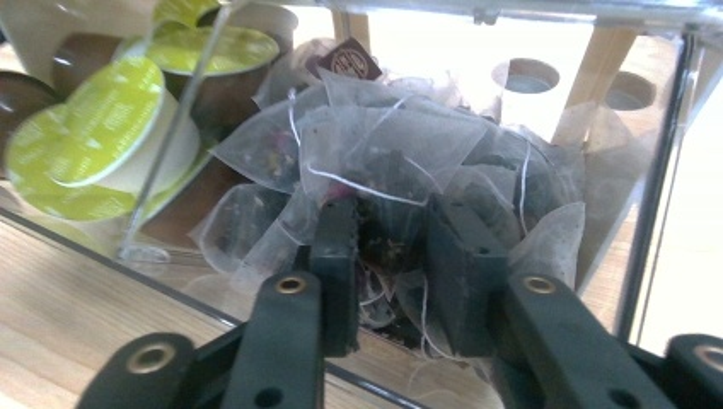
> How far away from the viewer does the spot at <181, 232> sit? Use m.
0.138 m
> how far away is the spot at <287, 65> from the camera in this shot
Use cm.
14.8 cm
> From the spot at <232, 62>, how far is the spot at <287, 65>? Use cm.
2.1 cm
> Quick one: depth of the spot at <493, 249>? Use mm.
70 mm
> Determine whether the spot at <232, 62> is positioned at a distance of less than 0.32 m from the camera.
Yes
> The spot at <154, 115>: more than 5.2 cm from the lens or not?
Yes
